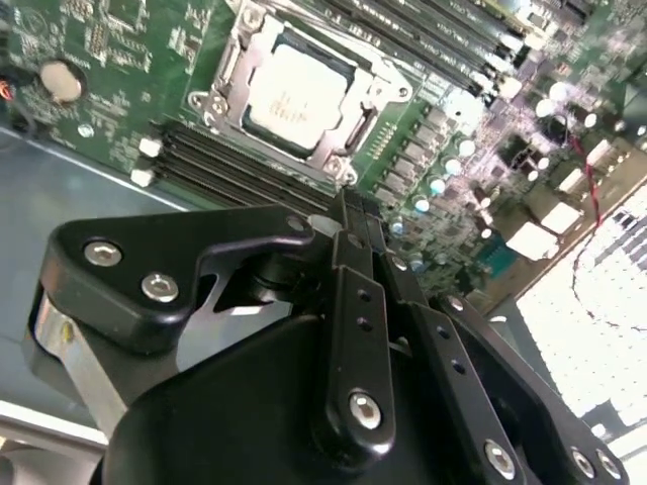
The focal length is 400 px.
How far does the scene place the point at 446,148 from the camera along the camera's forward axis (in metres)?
0.22

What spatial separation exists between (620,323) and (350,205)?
0.430 ft

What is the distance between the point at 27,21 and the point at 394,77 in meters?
0.18

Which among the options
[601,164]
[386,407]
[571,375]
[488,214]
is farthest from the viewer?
[488,214]

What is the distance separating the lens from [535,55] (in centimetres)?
18.5

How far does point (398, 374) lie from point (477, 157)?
174mm

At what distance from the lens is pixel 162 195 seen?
0.24 metres

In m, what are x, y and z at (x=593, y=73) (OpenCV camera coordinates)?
(0.135, -0.083, 0.197)

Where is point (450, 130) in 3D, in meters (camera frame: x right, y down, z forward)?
(0.069, -0.059, 0.216)

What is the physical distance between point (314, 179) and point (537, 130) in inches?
4.89

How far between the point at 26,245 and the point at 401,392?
0.585 ft

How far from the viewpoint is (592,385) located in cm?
17.2

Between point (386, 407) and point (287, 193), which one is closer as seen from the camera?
point (386, 407)

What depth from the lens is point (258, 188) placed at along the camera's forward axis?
24.1 centimetres

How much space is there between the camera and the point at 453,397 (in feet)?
0.24

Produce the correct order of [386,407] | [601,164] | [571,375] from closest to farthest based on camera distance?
[386,407] → [571,375] → [601,164]

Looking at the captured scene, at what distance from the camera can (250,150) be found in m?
0.23

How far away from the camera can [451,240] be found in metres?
0.26

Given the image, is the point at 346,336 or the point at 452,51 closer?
the point at 346,336

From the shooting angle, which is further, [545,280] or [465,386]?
[545,280]

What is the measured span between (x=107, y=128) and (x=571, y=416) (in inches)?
9.73

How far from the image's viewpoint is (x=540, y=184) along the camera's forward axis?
8.96 inches

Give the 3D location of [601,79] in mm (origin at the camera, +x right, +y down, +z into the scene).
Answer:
(139, -81, 198)
